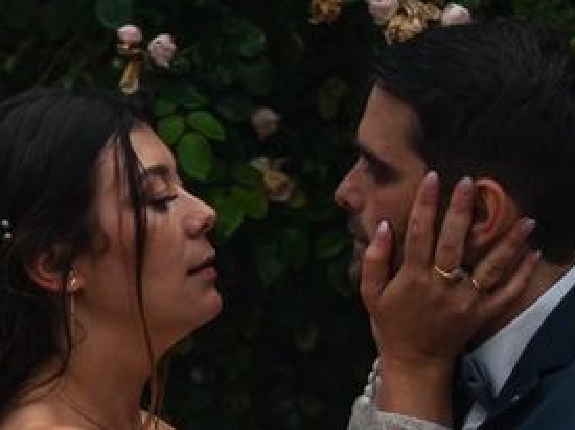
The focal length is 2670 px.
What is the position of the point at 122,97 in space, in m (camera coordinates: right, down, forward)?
(-0.20, -0.14, 3.17)

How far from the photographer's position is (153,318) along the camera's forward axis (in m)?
3.08

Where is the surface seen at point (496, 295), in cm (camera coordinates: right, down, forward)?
(22, 8, 280)

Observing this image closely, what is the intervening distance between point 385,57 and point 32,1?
1.32 m

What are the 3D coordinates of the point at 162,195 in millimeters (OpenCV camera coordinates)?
(-146, -23, 3100)

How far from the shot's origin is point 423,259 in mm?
2794

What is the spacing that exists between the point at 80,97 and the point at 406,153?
467 mm

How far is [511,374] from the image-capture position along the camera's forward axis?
2.81 metres

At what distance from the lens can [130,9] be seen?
3901 millimetres

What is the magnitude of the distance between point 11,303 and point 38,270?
7 centimetres

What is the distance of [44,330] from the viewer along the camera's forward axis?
311cm

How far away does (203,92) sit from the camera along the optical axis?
13.1 feet

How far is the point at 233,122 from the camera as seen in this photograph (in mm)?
4014

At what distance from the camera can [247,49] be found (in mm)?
3954

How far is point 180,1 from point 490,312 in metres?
1.34

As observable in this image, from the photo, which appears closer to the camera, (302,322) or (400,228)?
(400,228)

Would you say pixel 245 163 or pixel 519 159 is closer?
pixel 519 159

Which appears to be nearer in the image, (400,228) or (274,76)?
(400,228)

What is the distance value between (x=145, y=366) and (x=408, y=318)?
0.43m

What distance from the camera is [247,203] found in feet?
12.8

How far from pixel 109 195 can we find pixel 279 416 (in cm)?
130
